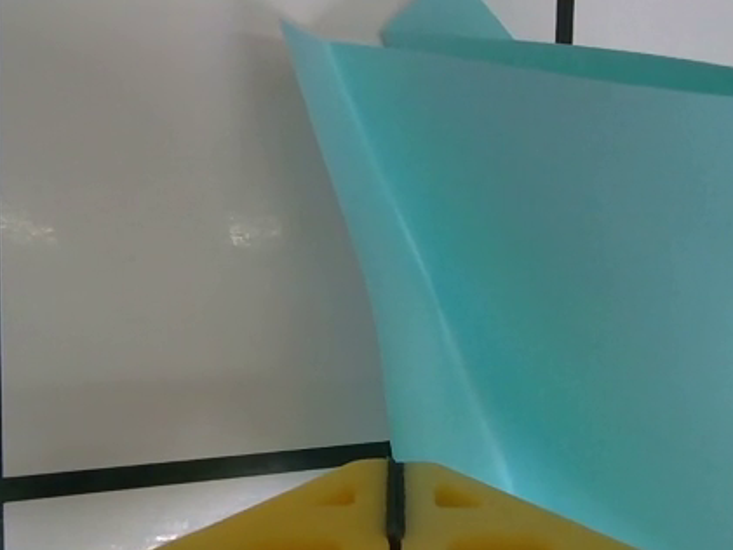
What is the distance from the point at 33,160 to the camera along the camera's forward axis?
0.346ft

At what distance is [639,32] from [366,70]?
2.36 inches

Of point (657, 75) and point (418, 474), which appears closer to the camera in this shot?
point (418, 474)

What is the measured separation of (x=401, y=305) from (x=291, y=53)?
0.159 feet

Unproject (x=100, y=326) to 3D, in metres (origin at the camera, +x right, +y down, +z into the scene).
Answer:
(-0.042, 0.008, 0.111)

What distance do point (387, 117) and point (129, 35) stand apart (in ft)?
0.14

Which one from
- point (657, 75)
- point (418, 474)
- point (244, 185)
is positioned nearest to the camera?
point (418, 474)

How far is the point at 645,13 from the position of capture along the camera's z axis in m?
0.14

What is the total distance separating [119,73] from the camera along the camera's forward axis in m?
0.11

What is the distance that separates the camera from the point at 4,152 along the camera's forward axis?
4.10 inches

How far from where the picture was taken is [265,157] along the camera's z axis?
0.380ft

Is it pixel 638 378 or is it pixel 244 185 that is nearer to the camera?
pixel 244 185

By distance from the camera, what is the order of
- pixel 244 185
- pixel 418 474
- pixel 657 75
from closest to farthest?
pixel 418 474
pixel 244 185
pixel 657 75

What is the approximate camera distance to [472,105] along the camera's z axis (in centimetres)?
12.4

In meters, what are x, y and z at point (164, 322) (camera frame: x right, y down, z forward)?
(-0.033, 0.008, 0.114)

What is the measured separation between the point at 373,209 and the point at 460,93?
0.087 feet

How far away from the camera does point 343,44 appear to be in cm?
11.6

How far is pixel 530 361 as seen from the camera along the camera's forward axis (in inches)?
5.35

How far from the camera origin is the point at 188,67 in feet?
0.36

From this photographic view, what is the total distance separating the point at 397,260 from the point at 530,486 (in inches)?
2.16

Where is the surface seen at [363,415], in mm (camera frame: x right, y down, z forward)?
(-1, 25, 127)

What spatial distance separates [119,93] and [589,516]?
0.12 m
